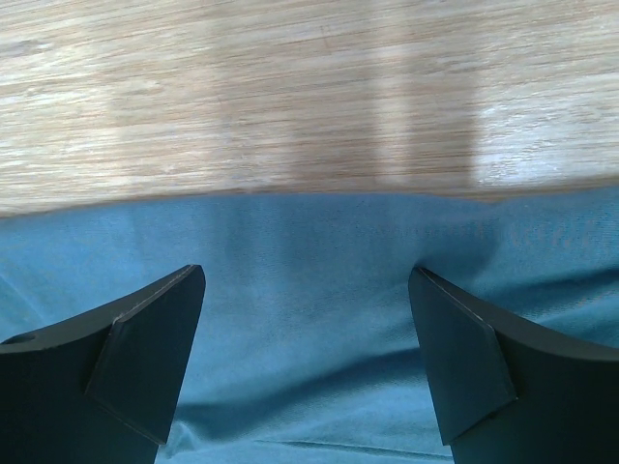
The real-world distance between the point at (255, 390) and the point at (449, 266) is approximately 0.119 m.
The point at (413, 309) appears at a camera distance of 0.147 m.
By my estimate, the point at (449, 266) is 0.154 m from the camera.
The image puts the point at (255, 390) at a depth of 0.199 m.
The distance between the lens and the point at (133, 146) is 0.171 m.
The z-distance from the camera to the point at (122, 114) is 0.166 m.
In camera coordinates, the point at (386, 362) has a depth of 0.174 m.
